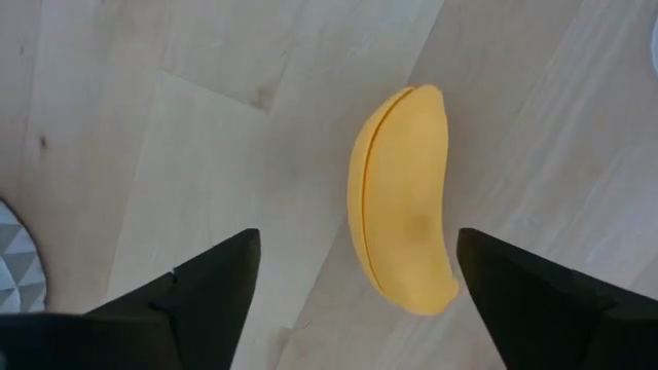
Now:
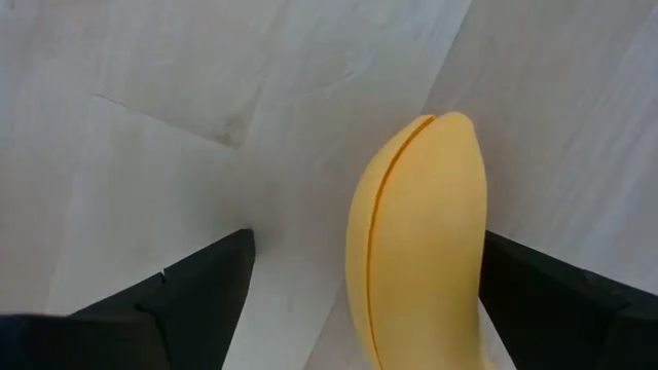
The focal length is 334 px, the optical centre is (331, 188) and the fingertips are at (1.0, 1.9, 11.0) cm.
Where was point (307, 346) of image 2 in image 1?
[311, 279]
